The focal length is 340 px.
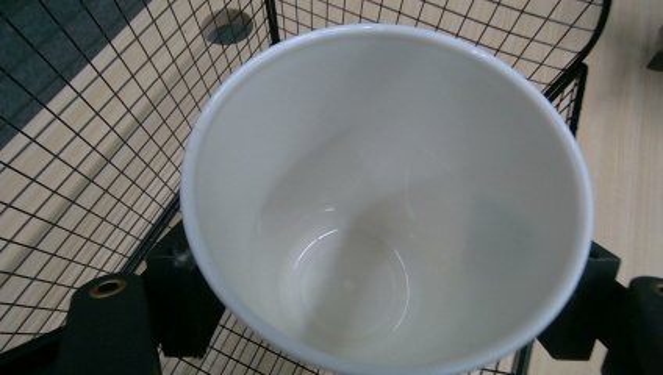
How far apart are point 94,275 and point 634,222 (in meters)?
0.388

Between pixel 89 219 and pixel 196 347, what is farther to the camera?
pixel 89 219

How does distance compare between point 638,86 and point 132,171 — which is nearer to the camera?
point 132,171

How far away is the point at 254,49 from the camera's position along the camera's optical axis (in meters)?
0.312

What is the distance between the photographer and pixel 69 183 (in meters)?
0.249

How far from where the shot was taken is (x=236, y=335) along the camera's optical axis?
0.210 metres

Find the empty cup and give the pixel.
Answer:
(376, 196)

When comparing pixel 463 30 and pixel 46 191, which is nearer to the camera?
pixel 46 191

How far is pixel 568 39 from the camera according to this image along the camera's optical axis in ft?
1.100

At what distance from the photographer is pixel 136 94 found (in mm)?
287

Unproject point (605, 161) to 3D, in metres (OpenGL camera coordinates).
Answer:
(0.228, 0.021, -0.277)

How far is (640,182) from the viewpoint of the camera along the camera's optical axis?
270mm

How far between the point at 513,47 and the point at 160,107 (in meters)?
0.331

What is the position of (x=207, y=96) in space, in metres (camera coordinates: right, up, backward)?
(-0.105, 0.078, -0.288)

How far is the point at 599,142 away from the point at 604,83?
7.1 centimetres

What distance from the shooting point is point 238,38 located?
1.049 ft

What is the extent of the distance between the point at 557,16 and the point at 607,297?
0.389 meters

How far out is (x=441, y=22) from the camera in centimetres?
33.8
